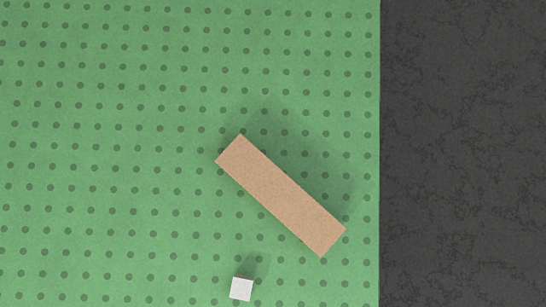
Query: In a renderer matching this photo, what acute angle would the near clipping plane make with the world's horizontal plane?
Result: 7 degrees
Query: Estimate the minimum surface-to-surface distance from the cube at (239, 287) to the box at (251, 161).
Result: 9.5 cm
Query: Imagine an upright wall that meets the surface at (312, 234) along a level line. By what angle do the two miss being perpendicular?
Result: 0 degrees
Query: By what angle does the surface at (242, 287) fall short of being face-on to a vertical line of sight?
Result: 0 degrees
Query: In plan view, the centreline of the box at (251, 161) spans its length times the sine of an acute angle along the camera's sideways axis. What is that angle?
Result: 49 degrees
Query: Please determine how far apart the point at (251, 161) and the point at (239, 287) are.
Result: 19.3 cm
